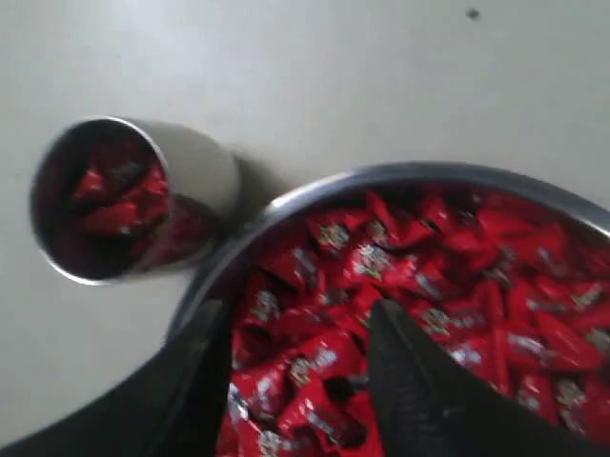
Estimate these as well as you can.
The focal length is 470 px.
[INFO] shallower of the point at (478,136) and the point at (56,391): The point at (478,136)
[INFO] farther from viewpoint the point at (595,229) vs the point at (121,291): The point at (121,291)
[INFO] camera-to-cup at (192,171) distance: 183 mm
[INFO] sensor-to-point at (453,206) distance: 197 mm
